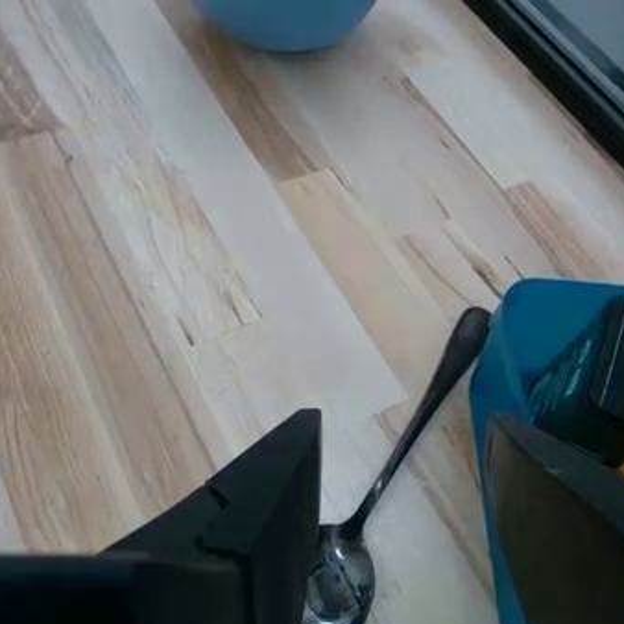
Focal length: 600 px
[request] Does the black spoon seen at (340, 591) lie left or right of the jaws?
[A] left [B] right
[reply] [A]
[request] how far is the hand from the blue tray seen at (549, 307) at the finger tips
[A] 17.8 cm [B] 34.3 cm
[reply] [A]
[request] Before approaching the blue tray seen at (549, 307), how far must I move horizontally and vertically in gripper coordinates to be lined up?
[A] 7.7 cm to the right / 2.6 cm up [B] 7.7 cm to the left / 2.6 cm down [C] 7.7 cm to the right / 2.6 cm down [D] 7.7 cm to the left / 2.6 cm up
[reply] [C]
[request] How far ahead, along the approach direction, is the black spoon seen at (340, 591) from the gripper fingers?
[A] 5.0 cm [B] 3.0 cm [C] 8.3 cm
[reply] [C]
